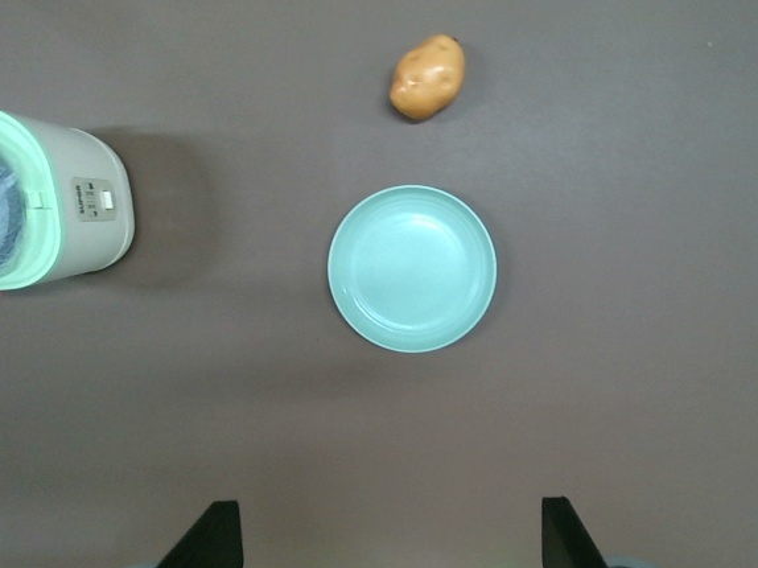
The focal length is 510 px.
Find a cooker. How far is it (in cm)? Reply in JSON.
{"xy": [66, 198], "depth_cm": 47.2}
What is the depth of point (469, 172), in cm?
59.7
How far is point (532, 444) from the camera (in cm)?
67.1
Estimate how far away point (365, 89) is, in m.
0.58
